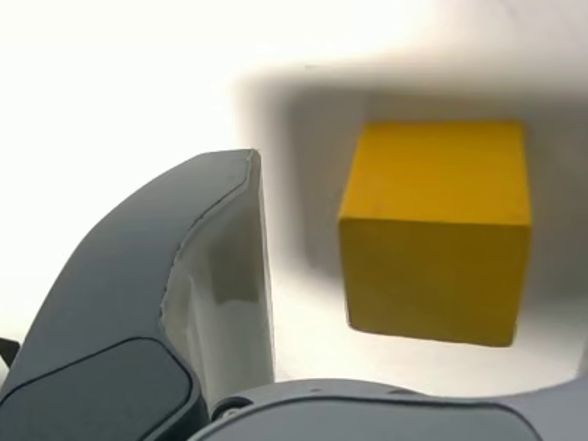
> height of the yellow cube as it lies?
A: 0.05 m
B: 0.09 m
A
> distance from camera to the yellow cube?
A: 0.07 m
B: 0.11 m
B
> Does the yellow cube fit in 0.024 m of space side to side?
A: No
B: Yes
A
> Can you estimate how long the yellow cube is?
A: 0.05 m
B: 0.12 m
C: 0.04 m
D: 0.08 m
A
